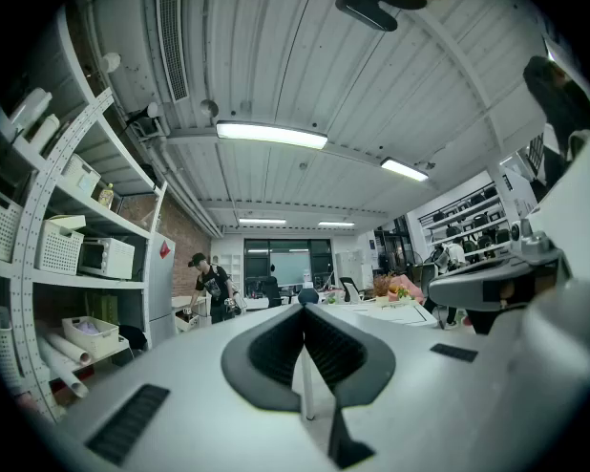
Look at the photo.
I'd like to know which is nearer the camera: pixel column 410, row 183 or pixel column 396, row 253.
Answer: pixel column 410, row 183
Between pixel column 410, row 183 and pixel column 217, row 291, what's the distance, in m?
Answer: roughly 4.39 metres
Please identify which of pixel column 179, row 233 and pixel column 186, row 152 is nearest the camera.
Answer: pixel column 186, row 152
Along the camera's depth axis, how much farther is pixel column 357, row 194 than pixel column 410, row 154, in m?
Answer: roughly 1.34 metres
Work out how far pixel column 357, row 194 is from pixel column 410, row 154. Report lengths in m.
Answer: roughly 1.51 metres
